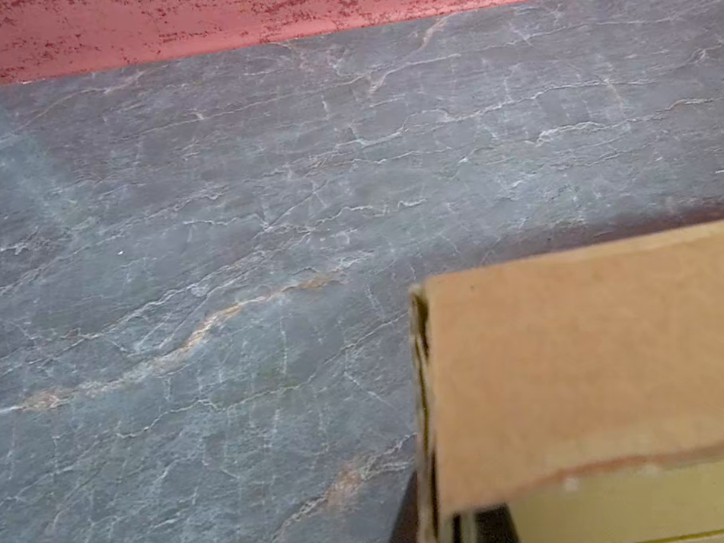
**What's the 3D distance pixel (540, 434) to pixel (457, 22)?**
I'd say 0.397 m.

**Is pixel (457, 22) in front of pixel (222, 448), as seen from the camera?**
No.

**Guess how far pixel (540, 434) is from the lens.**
The camera is 0.065 m from pixel (540, 434).

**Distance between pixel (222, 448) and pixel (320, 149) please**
approx 0.181 m

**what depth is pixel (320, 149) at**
About 0.348 m.

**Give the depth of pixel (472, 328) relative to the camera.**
Depth: 0.079 m.

